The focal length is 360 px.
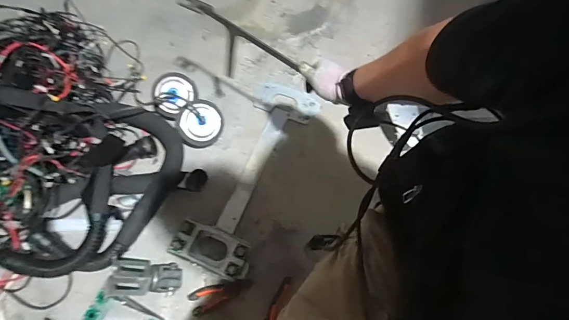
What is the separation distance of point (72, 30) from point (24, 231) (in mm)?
633

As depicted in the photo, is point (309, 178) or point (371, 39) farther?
point (371, 39)

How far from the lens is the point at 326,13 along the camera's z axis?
1190mm

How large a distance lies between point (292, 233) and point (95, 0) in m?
1.072

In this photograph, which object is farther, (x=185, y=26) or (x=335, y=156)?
(x=185, y=26)

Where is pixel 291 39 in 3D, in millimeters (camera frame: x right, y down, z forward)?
(21, -394, 1169)

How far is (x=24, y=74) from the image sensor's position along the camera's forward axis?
1.010m

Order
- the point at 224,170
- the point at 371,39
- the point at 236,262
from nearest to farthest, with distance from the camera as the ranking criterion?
the point at 236,262 < the point at 224,170 < the point at 371,39

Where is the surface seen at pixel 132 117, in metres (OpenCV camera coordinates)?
(-0.429, -0.121, 1.013)

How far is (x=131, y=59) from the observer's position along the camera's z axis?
45.41 inches

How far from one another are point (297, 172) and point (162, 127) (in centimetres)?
41.0

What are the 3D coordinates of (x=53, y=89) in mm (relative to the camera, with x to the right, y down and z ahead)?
(-667, -205, 1036)

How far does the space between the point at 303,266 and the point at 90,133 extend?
0.676 meters

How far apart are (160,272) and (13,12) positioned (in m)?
0.913

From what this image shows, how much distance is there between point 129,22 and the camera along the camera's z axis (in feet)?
3.939

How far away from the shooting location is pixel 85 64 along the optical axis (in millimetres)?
1134

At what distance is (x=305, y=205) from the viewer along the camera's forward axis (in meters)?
0.990

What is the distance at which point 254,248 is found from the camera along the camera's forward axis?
912 millimetres

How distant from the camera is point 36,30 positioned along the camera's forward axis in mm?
1035

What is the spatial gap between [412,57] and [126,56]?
98.9 centimetres

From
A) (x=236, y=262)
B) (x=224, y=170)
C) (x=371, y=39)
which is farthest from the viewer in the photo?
(x=371, y=39)

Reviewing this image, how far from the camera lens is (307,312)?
1.306 feet
